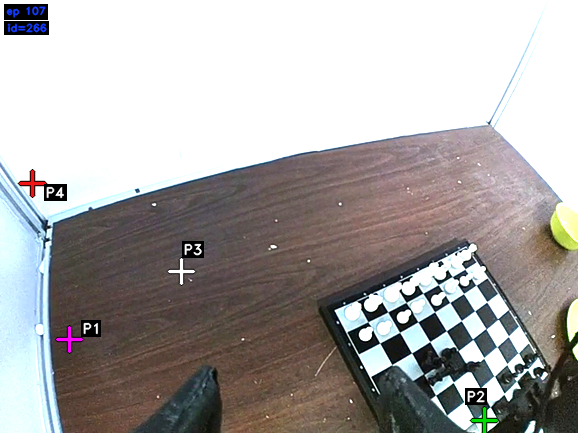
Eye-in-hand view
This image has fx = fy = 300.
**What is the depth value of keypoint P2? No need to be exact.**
About 0.29 m.

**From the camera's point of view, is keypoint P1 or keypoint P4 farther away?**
Keypoint P4 is further.

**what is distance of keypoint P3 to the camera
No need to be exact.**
Roughly 0.40 m from the viewpoint.

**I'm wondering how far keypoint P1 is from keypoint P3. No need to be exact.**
~0.20 m

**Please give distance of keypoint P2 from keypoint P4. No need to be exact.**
roughly 0.77 m

